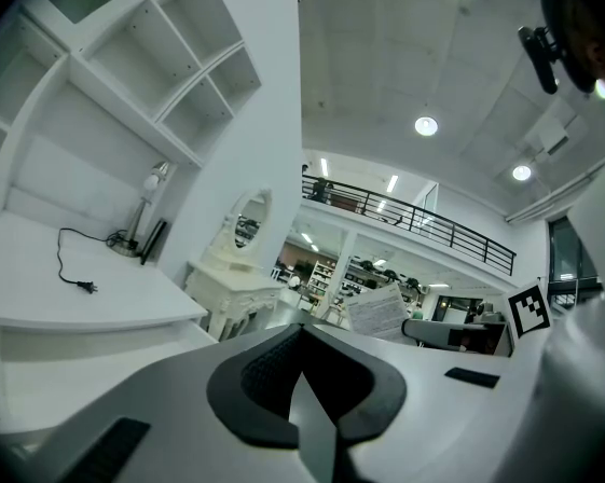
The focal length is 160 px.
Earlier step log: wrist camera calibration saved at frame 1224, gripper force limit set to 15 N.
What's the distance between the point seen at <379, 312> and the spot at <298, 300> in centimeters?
460 cm
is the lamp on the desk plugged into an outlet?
No, its plug is lying loose on the desktop.
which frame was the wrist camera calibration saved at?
Frame 1224.
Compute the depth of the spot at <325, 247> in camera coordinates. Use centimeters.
513 cm
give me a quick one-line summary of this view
A wide-angle view past a black-tipped gripper shows a white desk with shelves, a white vanity with an oval mirror, and a black-railed balcony in a large indoor space.
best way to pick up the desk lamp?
Grip the stem gently, minding the loose cord.
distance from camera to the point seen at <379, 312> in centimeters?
21 cm
